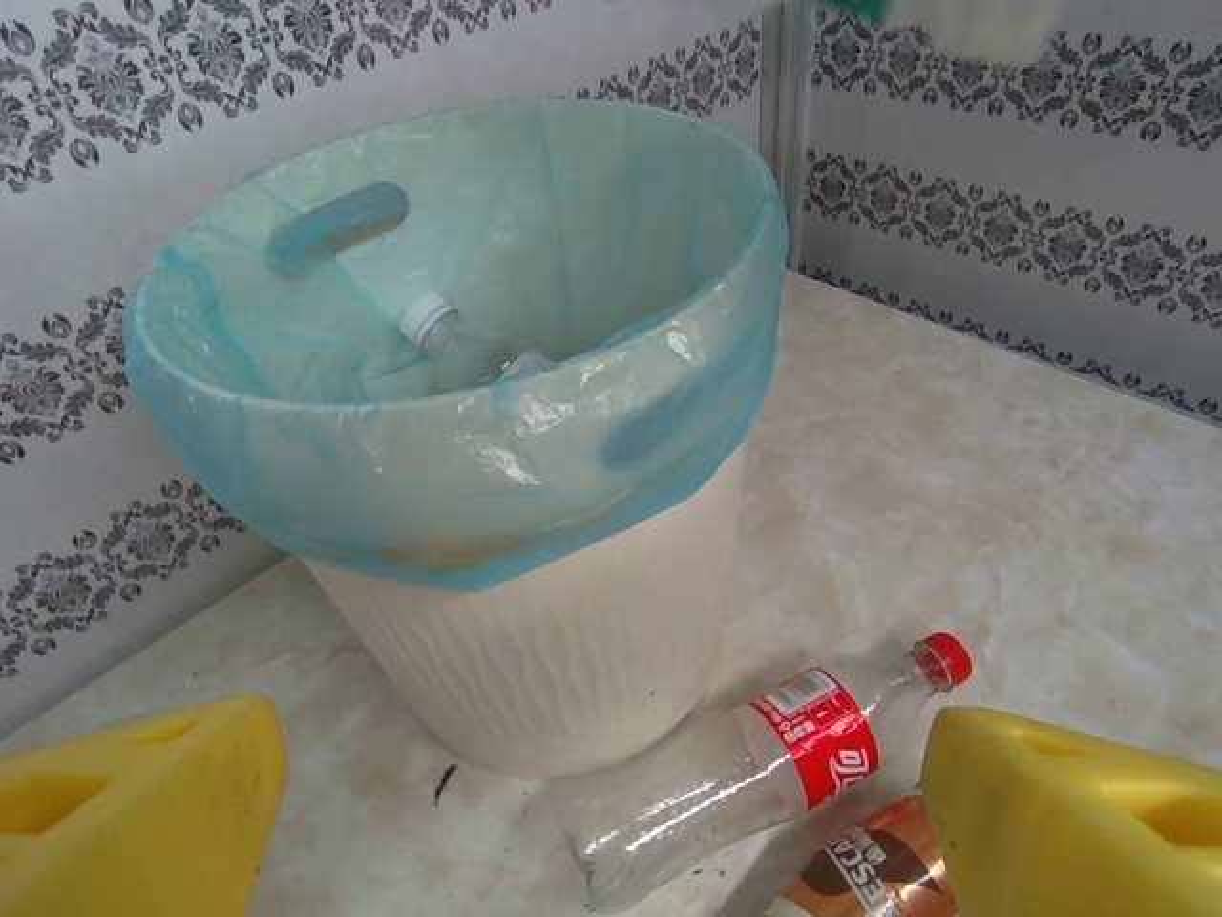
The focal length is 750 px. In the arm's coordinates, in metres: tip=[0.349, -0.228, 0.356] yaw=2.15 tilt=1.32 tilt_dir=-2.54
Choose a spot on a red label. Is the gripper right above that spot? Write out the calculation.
Red label: pixel (816, 717)
Going straight down, the gripper lands: below the image
Gap right in the image ≈ 0.083 m
Gap up in the image ≈ 0.157 m
Image right, in the arm's axes = (cos(yaw), sin(yaw)) = (cos(2.15), sin(2.15)) = (-0.547, 0.837)
Image up, in the arm's axes = (-sin(yaw), cos(yaw)) = (-0.837, -0.547)
Move = gap right × image right + gap up × image up = 0.083 × (-0.547, 0.837) + 0.157 × (-0.837, -0.547) = (-0.177, -0.016) m
New position = tip + move = (0.349, -0.228) + (-0.177, -0.016) = (0.172, -0.244) m
Distance to move = √((-0.177)² + (-0.016)²) = 0.178 m
Lined up (within 0.02 m)? 0.178 ≥ 0.02, so no
